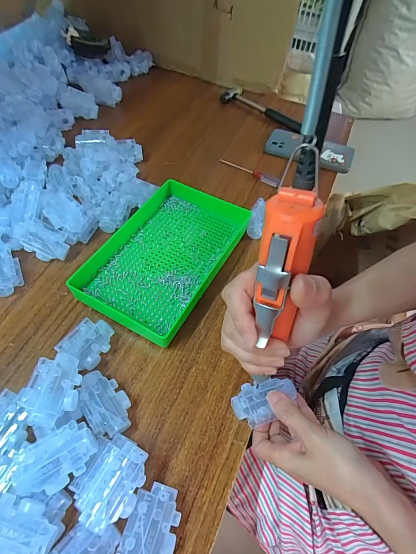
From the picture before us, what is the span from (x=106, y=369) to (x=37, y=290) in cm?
15.4

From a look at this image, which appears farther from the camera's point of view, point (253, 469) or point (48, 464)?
point (253, 469)

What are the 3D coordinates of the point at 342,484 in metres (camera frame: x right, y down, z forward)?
(0.111, 0.174, 0.240)

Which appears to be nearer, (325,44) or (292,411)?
(325,44)

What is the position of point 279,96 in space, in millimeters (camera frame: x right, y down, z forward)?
(157, -400, 755)

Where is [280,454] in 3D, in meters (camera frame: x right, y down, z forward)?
(0.069, 0.173, 0.278)

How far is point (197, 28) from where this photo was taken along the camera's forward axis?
2.361ft

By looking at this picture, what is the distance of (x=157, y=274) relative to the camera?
415 mm

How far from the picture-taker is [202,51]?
2.555ft

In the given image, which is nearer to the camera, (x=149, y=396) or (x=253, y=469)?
(x=149, y=396)

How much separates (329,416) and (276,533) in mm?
161

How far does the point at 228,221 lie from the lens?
486 mm

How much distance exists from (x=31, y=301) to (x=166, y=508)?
29.8 centimetres

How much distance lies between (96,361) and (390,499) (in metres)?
0.301

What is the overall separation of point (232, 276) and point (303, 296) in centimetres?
25.0

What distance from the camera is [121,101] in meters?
0.681

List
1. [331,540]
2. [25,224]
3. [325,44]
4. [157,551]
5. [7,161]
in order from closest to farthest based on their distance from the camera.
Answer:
[325,44] → [157,551] → [331,540] → [25,224] → [7,161]

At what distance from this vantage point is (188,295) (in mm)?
398

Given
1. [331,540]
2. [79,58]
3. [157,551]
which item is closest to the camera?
[157,551]

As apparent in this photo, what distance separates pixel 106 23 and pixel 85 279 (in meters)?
0.716

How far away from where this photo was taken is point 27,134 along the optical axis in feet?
1.679

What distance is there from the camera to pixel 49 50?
675 millimetres

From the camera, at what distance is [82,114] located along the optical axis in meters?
0.636
